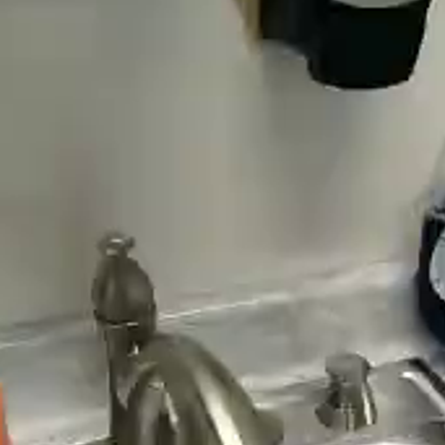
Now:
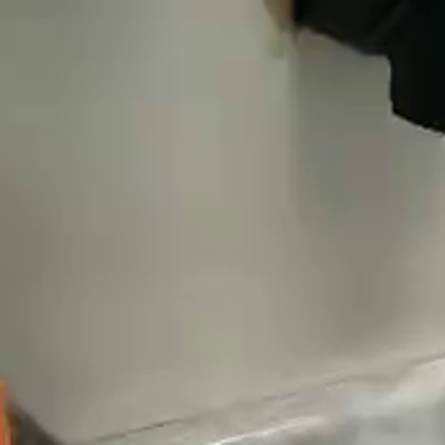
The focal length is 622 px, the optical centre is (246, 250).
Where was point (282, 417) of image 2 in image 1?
[260, 292]
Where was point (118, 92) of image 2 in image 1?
[165, 72]
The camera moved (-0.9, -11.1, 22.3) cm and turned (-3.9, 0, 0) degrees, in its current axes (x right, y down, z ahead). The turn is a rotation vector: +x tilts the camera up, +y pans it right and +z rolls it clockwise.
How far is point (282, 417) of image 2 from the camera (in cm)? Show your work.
In image 1: (260, 292)
Lens distortion: small
Corrected for the turn = (260, 292) rotated by (3.9, 0, 0) degrees = (260, 250)
Shift in y = 250 - 417 = -167 px
Pixels from centre = 250 - 250 = 0 px
Depth = (focal length * move down - pixels from centre * move ahead) / shift = (622 * (-11.1) - 0 * 22.3) / (-167) = (-6904.2 - 0) / (-167) = -6904.2 / (-167) = 41.3 cm
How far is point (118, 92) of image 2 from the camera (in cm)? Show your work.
In image 1: (165, 72)
Lens distortion: small
Corrected for the turn = (165, 72) rotated by (3.9, 0, 0) degrees = (163, 25)
Shift in y = 25 - 92 = -67 px
Pixels from centre = 25 - 250 = -225 px
Depth = (focal length * move down - pixels from centre * move ahead) / shift = (622 * (-11.1) - (-225) * 22.3) / (-67) = (-6904.2 - (-5017.5)) / (-67) = -1886.7 / (-67) = 28.2 cm
